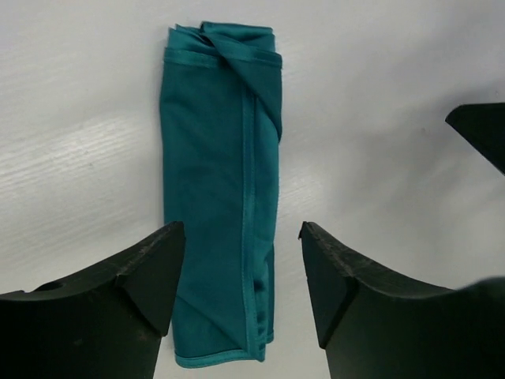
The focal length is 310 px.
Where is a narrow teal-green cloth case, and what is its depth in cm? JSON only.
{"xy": [222, 95], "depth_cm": 21.3}
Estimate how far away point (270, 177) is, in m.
0.227
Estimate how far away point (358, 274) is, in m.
0.082
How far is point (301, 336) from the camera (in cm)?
28.8
